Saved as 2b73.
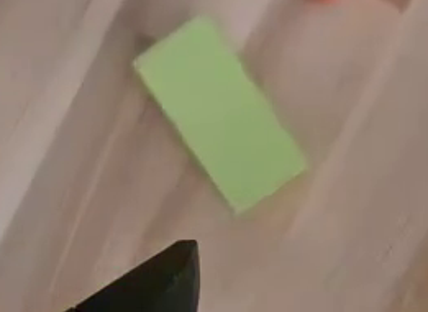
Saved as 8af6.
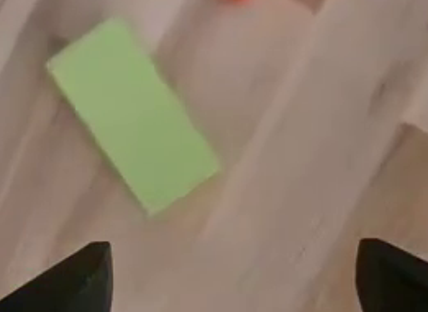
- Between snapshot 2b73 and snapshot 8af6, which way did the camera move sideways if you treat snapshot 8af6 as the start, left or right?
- left
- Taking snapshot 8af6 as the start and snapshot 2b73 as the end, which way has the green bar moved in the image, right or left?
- right
